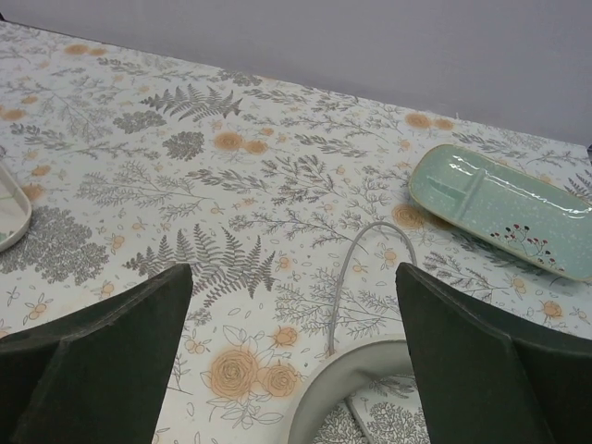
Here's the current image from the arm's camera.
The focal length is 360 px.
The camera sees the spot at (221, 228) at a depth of 41.3 cm.
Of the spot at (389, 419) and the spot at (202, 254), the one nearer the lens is the spot at (389, 419).
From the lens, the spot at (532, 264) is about 40.5 cm away.
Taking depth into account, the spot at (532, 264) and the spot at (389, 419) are 24.6 cm apart.
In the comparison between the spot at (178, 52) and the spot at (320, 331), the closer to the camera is the spot at (320, 331).
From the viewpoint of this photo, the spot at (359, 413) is 30.1 cm away.
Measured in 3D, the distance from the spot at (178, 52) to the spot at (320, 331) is 58.5 cm.
